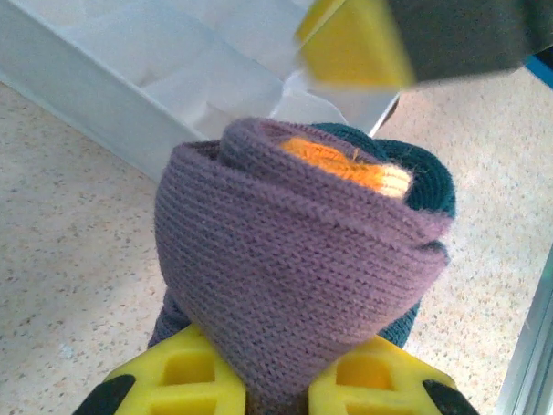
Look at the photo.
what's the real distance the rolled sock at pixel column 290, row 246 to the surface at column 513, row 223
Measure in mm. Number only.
424
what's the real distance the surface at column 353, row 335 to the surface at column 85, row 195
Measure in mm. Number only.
266
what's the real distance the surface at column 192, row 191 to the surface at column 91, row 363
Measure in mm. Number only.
223
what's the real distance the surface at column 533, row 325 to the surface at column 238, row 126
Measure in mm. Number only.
400
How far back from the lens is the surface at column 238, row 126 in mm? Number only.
63
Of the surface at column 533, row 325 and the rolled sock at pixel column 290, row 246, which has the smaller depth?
rolled sock at pixel column 290, row 246
